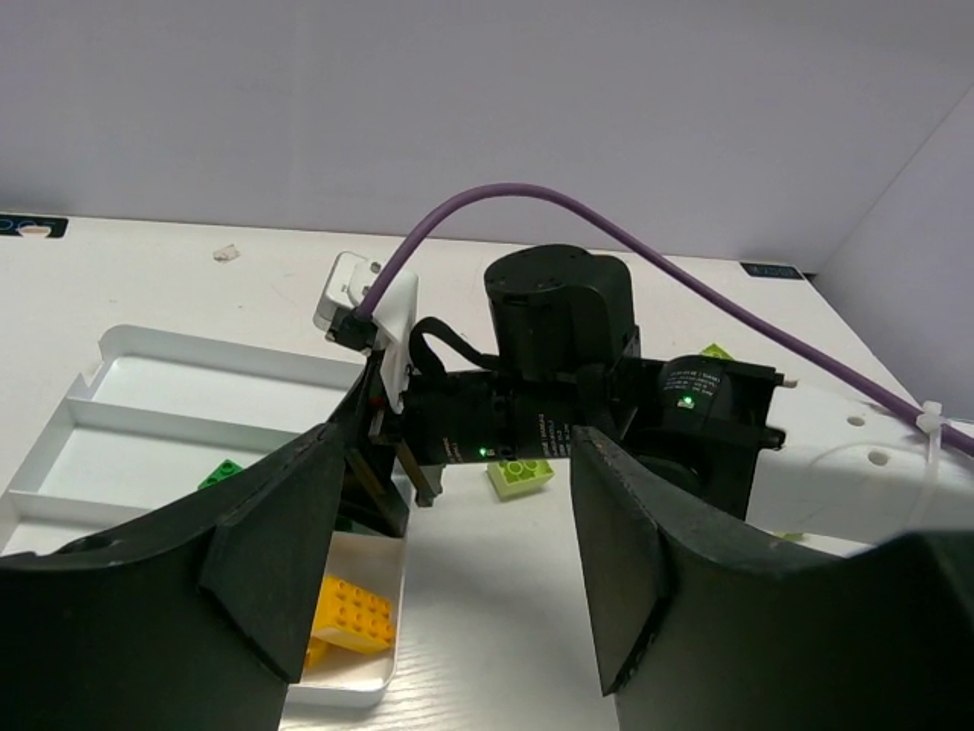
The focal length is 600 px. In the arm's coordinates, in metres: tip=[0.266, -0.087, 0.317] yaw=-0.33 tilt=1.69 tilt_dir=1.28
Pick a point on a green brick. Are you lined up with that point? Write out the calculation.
Green brick: pixel (512, 478)
Spot straight below the gripper: below the picture
Error right in the picture ≈ 0.109 m
Error up in the picture ≈ 0.207 m
Picture right, in the arm's axes = (cos(yaw), sin(yaw)) = (cos(-0.33), sin(-0.33)) = (0.946, -0.324)
Picture up, in the arm's axes = (-sin(yaw), cos(yaw)) = (0.324, 0.946)
Move = error right · picture right + error up · picture up = 0.109 · (0.946, -0.324) + 0.207 · (0.324, 0.946) = (0.170, 0.161) m
New position = tip + move = (0.266, -0.087) + (0.170, 0.161) = (0.436, 0.074) m
Length of the move = √(0.170² + 0.161²) = 0.234 m
Lined up (within 0.02 m)? 0.234 ≥ 0.02, so no
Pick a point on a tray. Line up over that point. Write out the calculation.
Tray: pixel (174, 404)
Spot straight below the gripper: below the picture
Error right in the picture ≈ -0.177 m
Error up in the picture ≈ 0.239 m
Picture right, in the arm's axes = (cos(yaw), sin(yaw)) = (cos(-0.33), sin(-0.33)) = (0.946, -0.324)
Picture up, in the arm's axes = (-sin(yaw), cos(yaw)) = (0.324, 0.946)
Move = error right · picture right + error up · picture up = -0.177 · (0.946, -0.324) + 0.239 · (0.324, 0.946) = (-0.090, 0.283) m
New position = tip + move = (0.266, -0.087) + (-0.090, 0.283) = (0.176, 0.196) m
Length of the move = √((-0.090)² + 0.283²) = 0.297 m
Lined up to begin with (within 0.02 m)? 0.297 ≥ 0.02, so no
